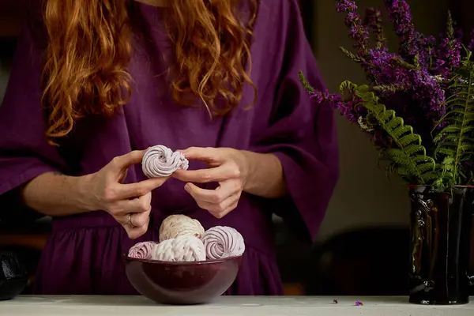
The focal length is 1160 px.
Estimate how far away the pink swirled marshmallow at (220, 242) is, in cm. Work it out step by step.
Edges: (203, 242), (244, 242)
Actual size: about 5.5 cm
Size in pixels = 244 - 203 = 41 px
Depth = focal length * actual size / size in pixels = 1160 * 5.5 / 41 = 155.6 cm
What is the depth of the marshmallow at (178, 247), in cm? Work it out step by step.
Edges: (152, 251), (206, 251)
Actual size: about 7.0 cm
Size in pixels = 206 - 152 = 54 px
Depth = focal length * actual size / size in pixels = 1160 * 7.0 / 54 = 150.4 cm
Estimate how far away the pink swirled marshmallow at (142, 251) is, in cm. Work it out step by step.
Edges: (127, 256), (157, 243)
Actual size: about 4.3 cm
Size in pixels = sqrt((157 - 127)^2 + (256 - 243)^2) = 33 px
Depth = focal length * actual size / size in pixels = 1160 * 4.3 / 33 = 151.2 cm
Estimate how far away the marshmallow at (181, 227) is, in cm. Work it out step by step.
Edges: (158, 234), (204, 230)
Actual size: about 6.3 cm
Size in pixels = sqrt((204 - 158)^2 + (234 - 230)^2) = 46 px
Depth = focal length * actual size / size in pixels = 1160 * 6.3 / 46 = 158.9 cm
